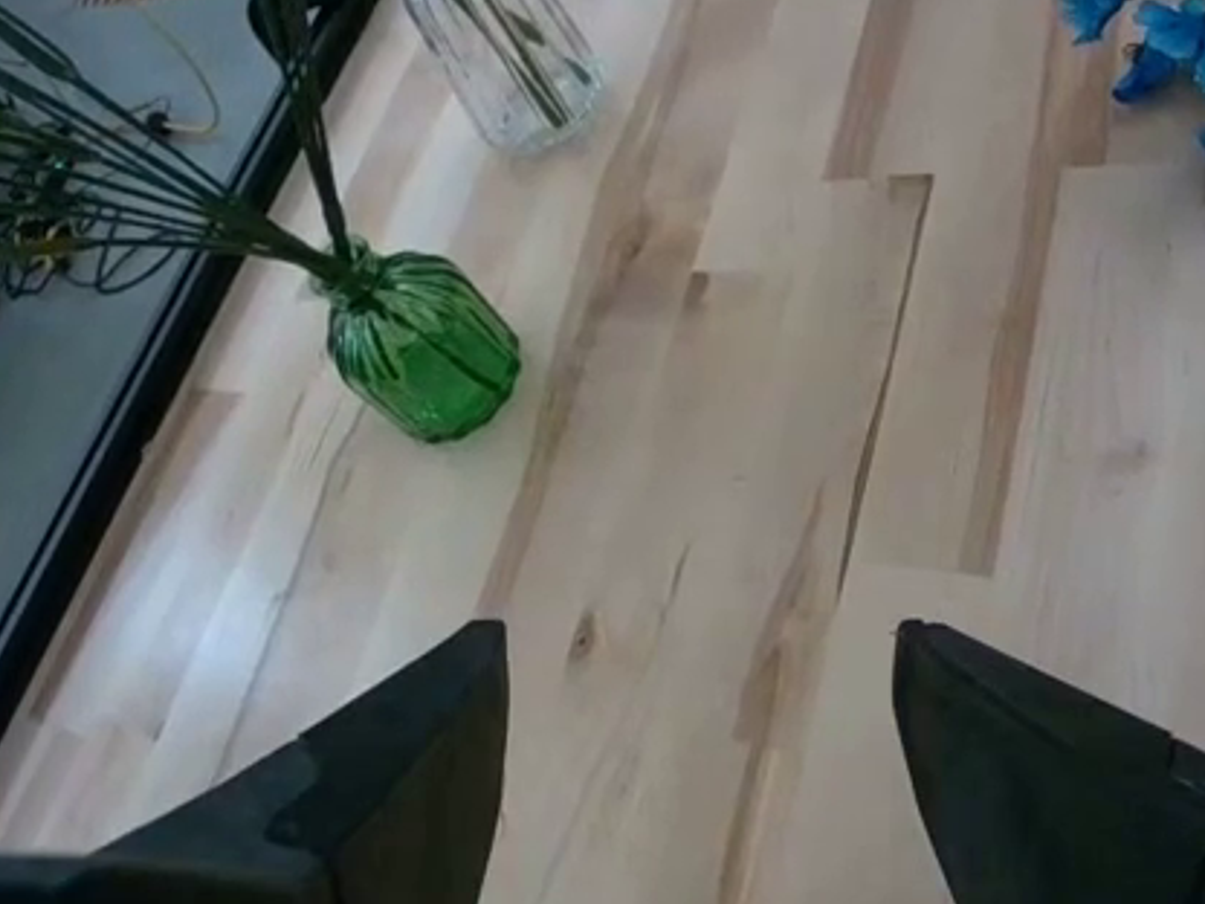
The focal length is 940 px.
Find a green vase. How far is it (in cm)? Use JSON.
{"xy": [421, 340], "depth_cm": 36.2}
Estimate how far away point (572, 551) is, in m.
0.343
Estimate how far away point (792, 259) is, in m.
0.359
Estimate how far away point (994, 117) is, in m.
0.348
